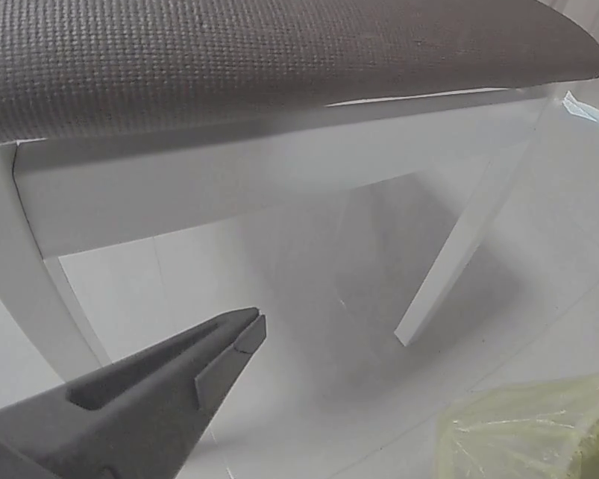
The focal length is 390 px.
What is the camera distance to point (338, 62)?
0.111 metres

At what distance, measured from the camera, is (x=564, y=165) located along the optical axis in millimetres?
897

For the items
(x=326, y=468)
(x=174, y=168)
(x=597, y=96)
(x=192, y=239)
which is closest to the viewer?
(x=174, y=168)

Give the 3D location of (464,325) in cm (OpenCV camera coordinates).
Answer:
(23.7, 14.0, 55.8)

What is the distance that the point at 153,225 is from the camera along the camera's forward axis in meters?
0.159

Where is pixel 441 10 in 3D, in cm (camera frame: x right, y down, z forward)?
(5.8, -9.8, 13.9)

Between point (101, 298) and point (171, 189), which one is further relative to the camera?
point (101, 298)

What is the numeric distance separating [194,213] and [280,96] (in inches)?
2.88

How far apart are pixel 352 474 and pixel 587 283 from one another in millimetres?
550

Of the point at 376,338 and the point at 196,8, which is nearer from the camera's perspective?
the point at 196,8

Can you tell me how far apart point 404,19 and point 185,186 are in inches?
4.07

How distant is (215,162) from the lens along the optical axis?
5.76 inches

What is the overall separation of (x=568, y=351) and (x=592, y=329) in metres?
0.083

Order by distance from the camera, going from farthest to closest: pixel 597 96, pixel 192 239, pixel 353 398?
pixel 597 96
pixel 192 239
pixel 353 398

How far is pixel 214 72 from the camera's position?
99mm

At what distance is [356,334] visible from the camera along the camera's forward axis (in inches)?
21.22

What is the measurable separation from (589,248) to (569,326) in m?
0.244

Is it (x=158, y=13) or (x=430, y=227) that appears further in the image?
(x=430, y=227)

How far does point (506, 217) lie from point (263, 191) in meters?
0.705

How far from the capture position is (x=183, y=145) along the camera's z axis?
0.136m

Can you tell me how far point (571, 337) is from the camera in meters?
0.547

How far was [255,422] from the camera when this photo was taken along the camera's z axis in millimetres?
457

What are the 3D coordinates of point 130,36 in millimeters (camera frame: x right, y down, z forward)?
(-46, -47, 90)
